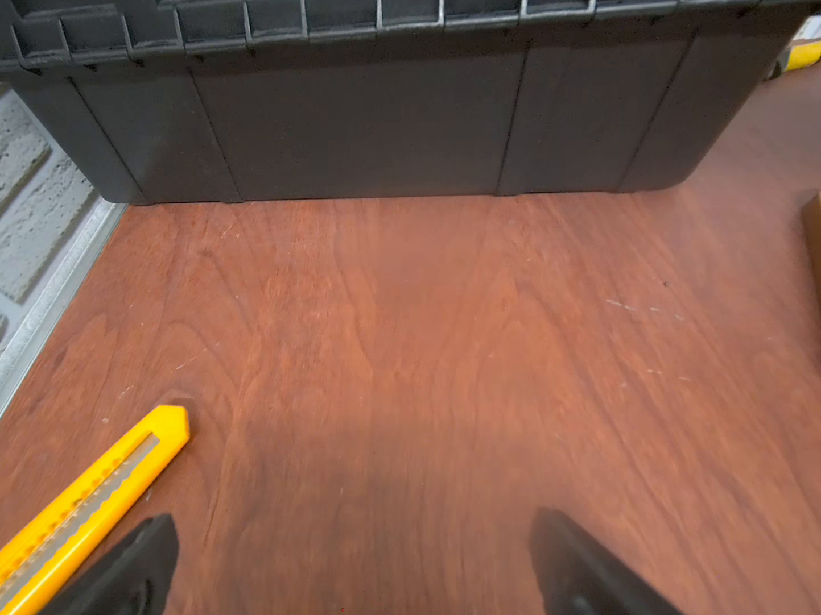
Forward distance along the tool axis, fingertips to the slim yellow utility knife at pixel (83, 507) in centimeters? A rough figure will do.
4 cm

The gripper needs to line up with the slim yellow utility knife at pixel (83, 507); what side-to-side move does that take in centimeters? A rough figure will do.
left: 11 cm

